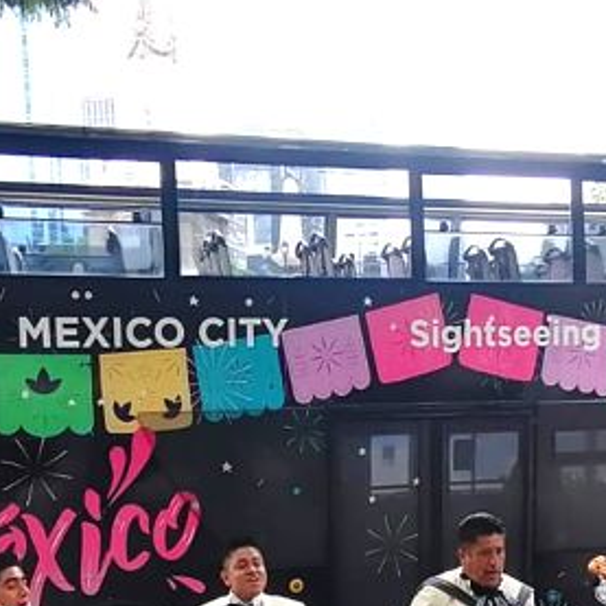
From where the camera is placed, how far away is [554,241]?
276 inches

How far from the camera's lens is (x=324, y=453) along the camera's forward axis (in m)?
6.55

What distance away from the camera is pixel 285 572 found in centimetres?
641

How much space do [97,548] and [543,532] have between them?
3.13 metres

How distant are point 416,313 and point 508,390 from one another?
34.7 inches

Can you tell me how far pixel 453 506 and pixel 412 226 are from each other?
195 cm

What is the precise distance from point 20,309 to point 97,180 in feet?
3.07

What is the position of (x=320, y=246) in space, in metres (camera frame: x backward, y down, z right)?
(-6.67, -0.36, 0.12)

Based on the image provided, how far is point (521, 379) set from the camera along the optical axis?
6.87 m

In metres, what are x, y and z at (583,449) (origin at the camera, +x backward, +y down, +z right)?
(-6.98, 1.06, 2.05)

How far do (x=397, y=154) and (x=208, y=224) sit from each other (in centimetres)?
135

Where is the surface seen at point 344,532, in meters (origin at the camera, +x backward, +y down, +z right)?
(-6.55, 1.56, 0.28)

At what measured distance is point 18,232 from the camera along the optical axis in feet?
20.4

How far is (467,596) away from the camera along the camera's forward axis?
12.9 ft

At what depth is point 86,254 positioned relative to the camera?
20.7 ft

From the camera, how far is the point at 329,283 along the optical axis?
21.7 ft

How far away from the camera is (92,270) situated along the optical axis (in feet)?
20.7

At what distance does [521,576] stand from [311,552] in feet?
5.19
